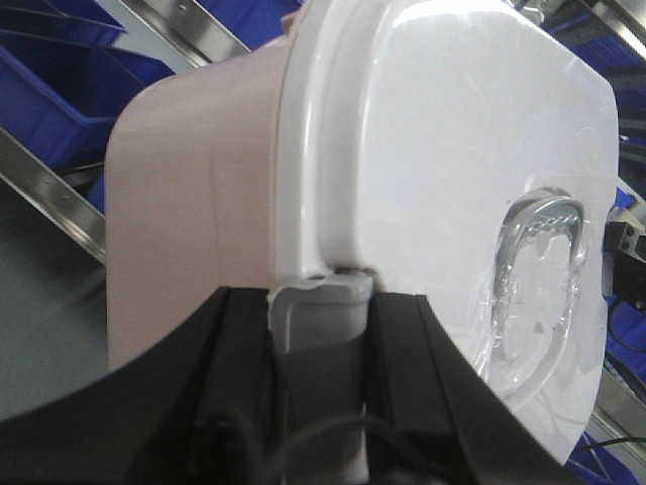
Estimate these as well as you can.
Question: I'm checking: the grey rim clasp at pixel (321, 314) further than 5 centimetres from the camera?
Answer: yes

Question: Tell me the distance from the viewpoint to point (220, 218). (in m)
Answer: roughly 0.131 metres

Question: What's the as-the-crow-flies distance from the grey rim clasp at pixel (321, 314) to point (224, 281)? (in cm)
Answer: roughly 3.9 centimetres

